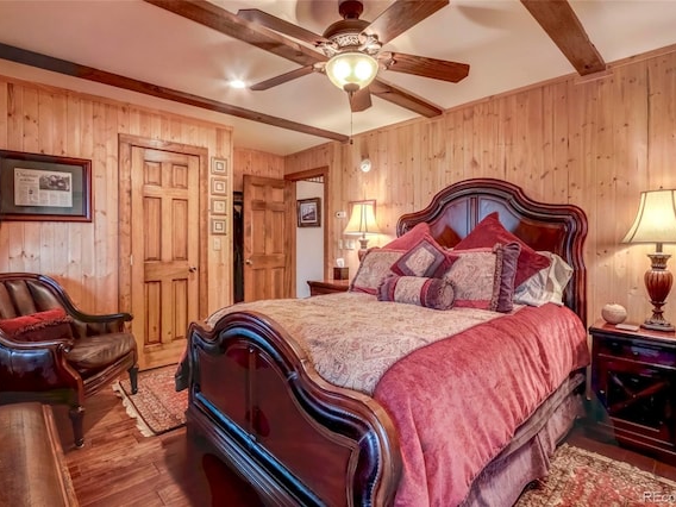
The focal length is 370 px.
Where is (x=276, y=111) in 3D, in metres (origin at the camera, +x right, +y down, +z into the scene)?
(-0.61, -1.41, 3.69)

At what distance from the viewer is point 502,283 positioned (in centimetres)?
239

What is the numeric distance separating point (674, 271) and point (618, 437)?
1152 millimetres

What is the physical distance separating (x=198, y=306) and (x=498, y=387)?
3.33 meters

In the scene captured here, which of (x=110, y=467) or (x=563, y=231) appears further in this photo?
(x=563, y=231)

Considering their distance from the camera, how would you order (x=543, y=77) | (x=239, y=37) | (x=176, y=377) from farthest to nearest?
(x=543, y=77) > (x=176, y=377) > (x=239, y=37)

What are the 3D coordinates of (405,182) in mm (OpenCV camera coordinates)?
(727, -766, 4009)

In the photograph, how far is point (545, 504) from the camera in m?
1.77

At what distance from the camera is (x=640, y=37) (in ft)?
7.70

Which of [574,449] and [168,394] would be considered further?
[168,394]

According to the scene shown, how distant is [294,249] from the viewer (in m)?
5.65

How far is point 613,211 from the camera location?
271cm

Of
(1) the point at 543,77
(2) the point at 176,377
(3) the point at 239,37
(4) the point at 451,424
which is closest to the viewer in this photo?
(4) the point at 451,424

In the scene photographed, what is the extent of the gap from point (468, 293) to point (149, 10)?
8.25ft

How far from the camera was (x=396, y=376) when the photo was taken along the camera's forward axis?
49.8 inches

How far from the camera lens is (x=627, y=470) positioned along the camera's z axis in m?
2.04

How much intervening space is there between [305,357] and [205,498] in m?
1.04

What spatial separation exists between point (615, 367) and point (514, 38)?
2170 mm

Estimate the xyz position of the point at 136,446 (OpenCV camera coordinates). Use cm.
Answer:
(-125, 119, 229)

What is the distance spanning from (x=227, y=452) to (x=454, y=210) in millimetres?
2680

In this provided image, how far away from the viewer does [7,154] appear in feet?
9.65

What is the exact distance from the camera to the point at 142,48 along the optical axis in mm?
2483

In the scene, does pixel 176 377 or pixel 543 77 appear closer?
pixel 176 377
